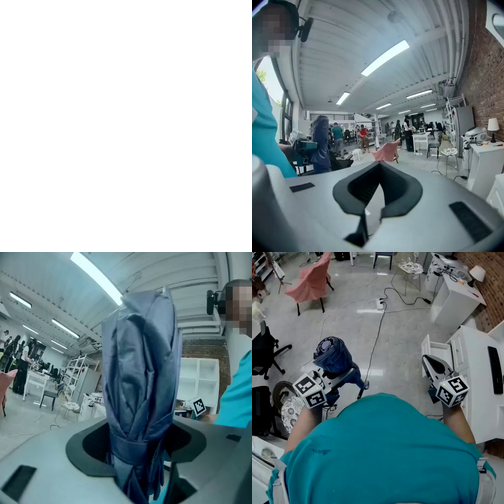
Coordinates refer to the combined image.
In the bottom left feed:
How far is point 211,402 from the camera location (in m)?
0.823

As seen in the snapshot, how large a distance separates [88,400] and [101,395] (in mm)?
299

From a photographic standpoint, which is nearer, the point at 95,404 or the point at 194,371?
the point at 194,371

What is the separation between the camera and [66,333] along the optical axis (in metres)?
3.605

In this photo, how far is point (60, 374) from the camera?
16.569 feet

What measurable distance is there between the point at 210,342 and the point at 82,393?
3.604 meters

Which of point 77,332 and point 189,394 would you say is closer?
point 189,394

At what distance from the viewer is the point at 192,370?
116.2 cm

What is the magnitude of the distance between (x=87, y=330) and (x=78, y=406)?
2.717 meters

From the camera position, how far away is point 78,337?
2.873 meters

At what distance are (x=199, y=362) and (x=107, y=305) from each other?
91.59 inches

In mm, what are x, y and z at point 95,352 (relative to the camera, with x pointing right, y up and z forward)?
(-1584, 1302, 4121)

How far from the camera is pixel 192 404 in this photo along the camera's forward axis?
0.258 m

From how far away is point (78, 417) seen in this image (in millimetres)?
2163

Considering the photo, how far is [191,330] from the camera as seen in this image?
1.133 metres

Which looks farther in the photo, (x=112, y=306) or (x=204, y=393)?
(x=112, y=306)

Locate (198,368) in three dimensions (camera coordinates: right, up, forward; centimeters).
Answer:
(104.4, 13.8, 94.5)

